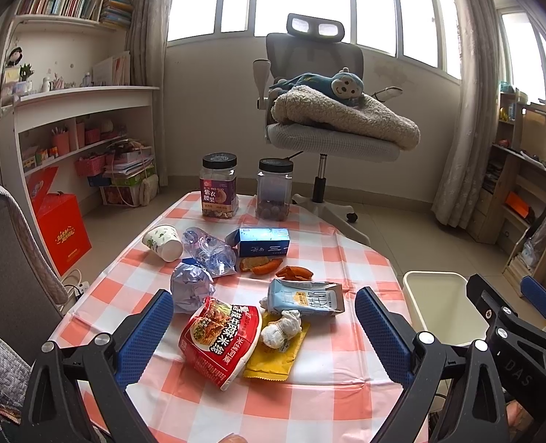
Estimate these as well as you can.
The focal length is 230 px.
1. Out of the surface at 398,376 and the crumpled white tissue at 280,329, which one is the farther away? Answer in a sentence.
Ranking the surface at 398,376 and the crumpled white tissue at 280,329 by depth, the farther comes out as the crumpled white tissue at 280,329.
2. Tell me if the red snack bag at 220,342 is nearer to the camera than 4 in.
Nope.
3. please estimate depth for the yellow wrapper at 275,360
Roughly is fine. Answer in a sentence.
The distance from the camera to the yellow wrapper at 275,360 is 10 in.
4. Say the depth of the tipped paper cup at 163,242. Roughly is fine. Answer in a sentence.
The depth at the tipped paper cup at 163,242 is 17 in.
